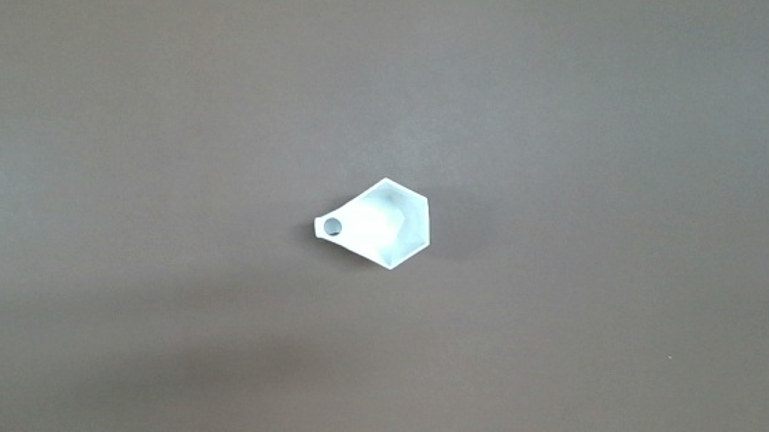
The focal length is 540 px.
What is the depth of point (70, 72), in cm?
58.1
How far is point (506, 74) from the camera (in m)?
0.581
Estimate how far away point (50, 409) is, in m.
0.628
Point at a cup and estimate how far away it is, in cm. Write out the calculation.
Position in the image: (376, 226)
Edges: (345, 205), (429, 242)
Span in pixels = √((429 - 345)² + (242 - 205)²) = 92 px
True span ≈ 9.6 cm
Depth = focal length · true span / span in pixels = 540 · 9.6 / 92 = 56.3 cm
